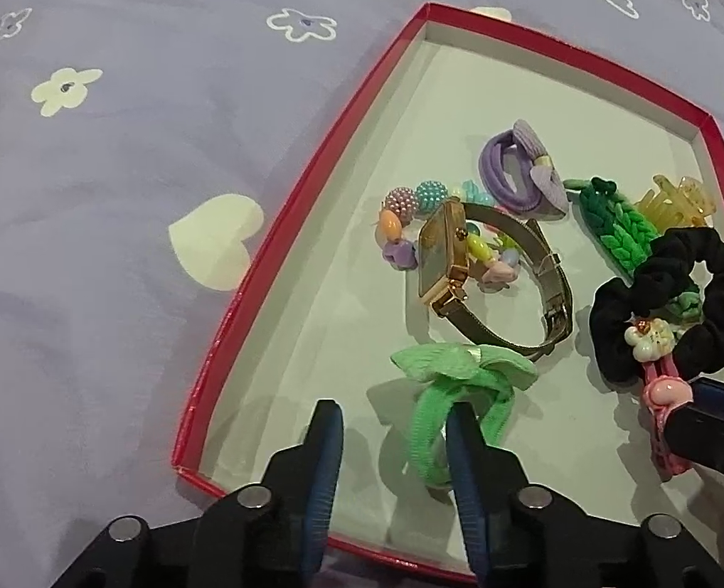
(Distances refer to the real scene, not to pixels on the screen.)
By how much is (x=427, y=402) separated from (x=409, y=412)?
22mm

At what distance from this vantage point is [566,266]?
0.568 ft

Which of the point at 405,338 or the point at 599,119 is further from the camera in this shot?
the point at 599,119

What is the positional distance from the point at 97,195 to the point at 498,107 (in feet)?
0.682

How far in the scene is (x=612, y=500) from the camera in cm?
12.4

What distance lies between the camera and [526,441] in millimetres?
136

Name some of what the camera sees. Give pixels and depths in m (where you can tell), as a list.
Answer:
- red tray (300,234): 0.156 m
- green braided clip (620,227): 0.173 m
- gold watch (471,281)
- purple bow tie (520,170)
- black scrunchie (677,302): 0.147 m
- bead bracelet (413,207)

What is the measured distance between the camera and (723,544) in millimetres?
110

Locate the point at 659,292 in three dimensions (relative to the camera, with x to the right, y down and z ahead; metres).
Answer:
(0.110, -0.001, 0.137)

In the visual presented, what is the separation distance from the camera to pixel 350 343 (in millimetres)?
149

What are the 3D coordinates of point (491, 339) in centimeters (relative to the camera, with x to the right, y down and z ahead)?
(4.2, 1.5, 13.9)

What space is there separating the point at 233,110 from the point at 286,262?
3.58 inches

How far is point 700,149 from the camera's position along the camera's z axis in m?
0.223

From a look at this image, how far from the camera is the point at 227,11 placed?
22.4cm

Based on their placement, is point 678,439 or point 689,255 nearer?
point 678,439

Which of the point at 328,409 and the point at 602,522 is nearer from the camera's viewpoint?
the point at 602,522

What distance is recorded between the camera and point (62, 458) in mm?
110

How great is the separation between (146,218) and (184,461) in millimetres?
99
